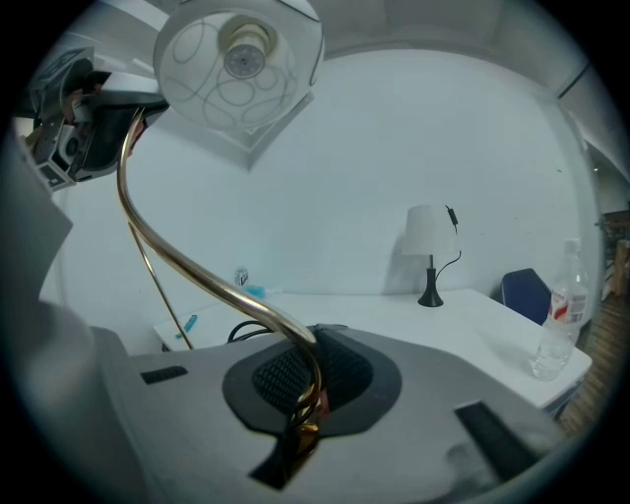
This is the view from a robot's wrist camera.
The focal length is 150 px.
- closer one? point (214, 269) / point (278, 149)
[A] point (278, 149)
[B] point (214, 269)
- [B]
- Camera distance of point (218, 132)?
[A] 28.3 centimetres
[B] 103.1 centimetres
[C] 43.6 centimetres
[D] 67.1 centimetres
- [D]
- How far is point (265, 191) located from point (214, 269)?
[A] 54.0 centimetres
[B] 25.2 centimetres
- [A]
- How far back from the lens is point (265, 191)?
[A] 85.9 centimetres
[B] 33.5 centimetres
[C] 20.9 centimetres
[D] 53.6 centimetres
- [A]
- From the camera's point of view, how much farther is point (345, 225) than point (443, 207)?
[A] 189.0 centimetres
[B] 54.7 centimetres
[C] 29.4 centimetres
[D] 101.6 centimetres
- [C]
